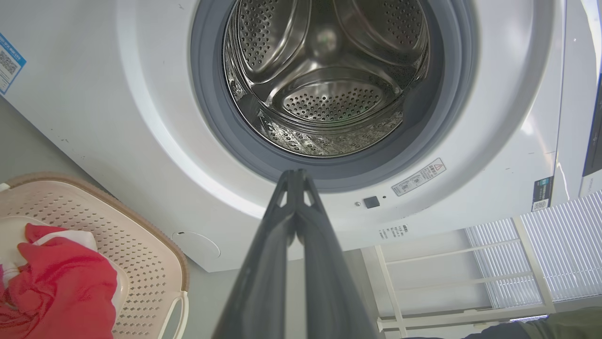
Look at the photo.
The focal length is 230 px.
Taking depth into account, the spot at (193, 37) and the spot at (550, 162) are 48.5 cm apart.
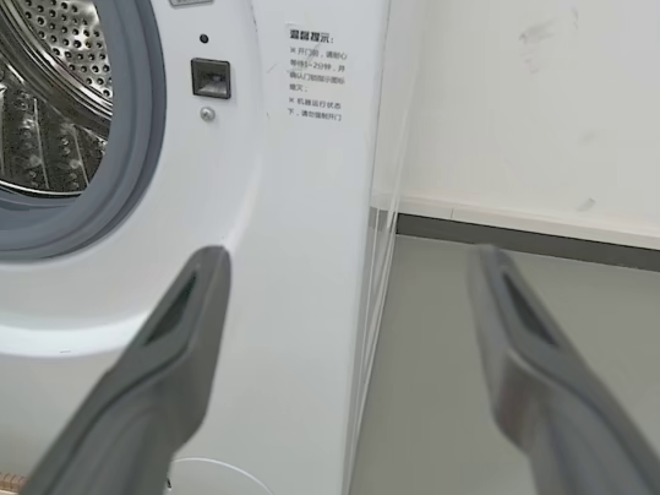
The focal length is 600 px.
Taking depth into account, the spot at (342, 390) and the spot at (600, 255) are 72.1 cm apart.
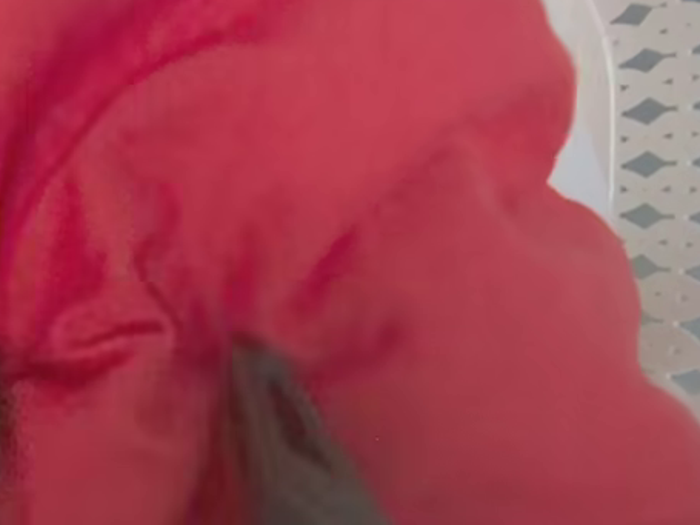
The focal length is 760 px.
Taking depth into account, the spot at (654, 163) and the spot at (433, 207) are 11.3 cm apart.
